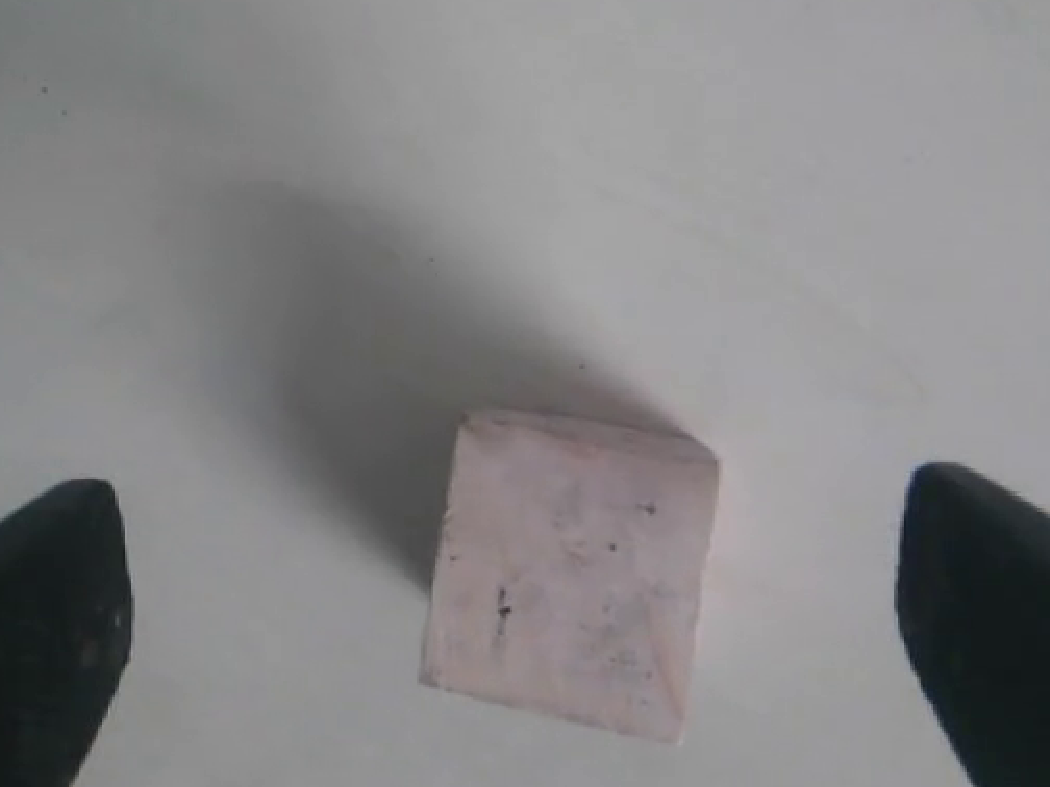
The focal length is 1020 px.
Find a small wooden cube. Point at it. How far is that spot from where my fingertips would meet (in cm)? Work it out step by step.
Where the fingertips would meet: at (514, 550), depth ≈ 12.0 cm
Small wooden cube: at (576, 536), depth ≈ 15.4 cm
Forward = object depth - fingertip depth = 15.4 - 12.0 = 3.4 cm
Right of the fingertips ≈ 1.0 cm
Down from the fingertips ≈ 0.7 cm
Distance = sqrt(forward^2 + right^2 + down^2) = sqrt(3.4^2 + 1.0^2 + 0.7^2) = 3.6 cm
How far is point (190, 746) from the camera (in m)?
0.197
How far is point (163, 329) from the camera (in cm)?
20.8
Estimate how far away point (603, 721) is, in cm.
14.9
